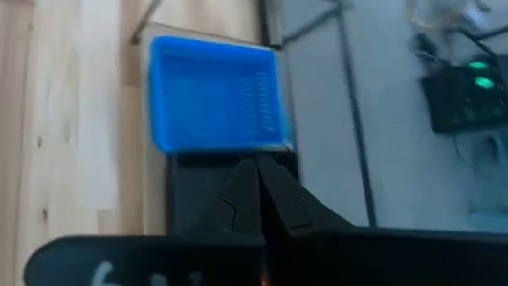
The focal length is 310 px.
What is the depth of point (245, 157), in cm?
34.2
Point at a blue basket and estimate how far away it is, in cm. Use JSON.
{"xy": [212, 78], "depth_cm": 39.6}
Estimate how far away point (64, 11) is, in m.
0.373
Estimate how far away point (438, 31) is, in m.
2.834
